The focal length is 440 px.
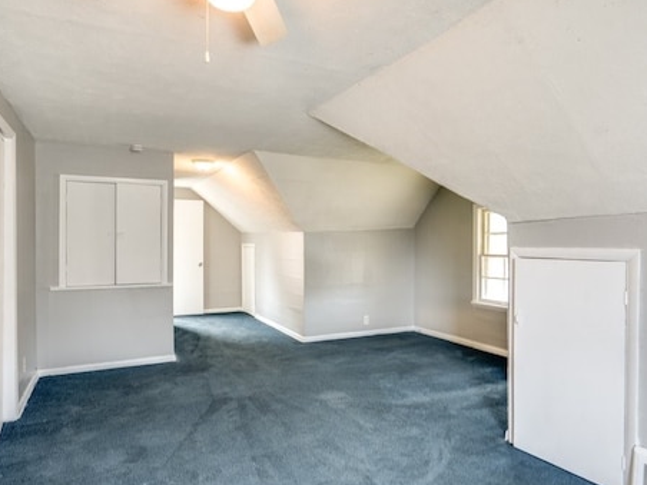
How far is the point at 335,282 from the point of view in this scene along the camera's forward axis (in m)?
6.09

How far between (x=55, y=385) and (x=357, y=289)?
381 cm

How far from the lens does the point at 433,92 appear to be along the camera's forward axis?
8.19ft

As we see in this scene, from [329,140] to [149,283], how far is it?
2.42 metres

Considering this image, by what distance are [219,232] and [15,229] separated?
509 centimetres

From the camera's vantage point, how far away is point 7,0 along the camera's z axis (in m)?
1.80

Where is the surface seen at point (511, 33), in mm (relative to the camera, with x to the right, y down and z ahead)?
(794, -887, 1948)

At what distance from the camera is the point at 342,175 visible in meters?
5.24

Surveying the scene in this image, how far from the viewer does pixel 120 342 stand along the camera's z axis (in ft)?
14.8

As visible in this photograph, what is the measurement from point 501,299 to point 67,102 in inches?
193

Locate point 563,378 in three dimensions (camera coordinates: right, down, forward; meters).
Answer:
(1.40, 0.80, 2.65)

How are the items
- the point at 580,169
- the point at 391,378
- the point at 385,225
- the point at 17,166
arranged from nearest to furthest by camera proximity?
the point at 580,169
the point at 17,166
the point at 391,378
the point at 385,225

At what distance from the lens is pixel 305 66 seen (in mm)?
2537

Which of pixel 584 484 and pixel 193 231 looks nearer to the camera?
pixel 584 484

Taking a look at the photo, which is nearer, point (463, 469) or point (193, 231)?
point (463, 469)

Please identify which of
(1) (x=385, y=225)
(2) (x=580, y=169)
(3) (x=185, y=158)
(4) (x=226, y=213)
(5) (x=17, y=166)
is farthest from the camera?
(4) (x=226, y=213)

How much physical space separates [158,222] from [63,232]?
0.91m

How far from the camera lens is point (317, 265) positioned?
596 cm

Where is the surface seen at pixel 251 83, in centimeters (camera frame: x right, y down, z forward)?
(-46, -100, 279)

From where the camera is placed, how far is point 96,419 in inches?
125

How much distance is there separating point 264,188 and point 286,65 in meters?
3.03

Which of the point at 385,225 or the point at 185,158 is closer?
the point at 185,158

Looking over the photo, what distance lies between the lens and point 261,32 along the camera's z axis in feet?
5.91
